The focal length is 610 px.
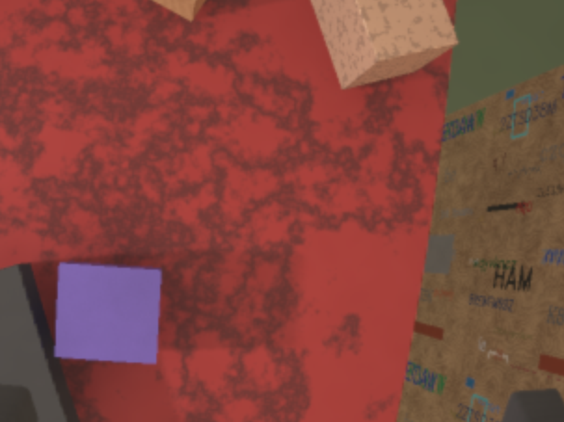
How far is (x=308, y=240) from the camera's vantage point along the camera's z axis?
0.367 meters

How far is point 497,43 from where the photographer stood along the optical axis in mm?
1263

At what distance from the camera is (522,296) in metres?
0.663

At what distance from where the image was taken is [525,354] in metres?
0.630

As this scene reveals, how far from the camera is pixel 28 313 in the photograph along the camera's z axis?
0.978 ft

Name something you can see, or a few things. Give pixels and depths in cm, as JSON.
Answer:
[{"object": "block", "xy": [107, 313], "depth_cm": 30.0}]

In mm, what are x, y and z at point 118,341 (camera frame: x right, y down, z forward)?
(-84, 67, 300)

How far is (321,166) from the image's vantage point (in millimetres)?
372

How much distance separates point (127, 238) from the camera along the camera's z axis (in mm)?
344

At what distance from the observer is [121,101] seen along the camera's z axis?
34.8 centimetres
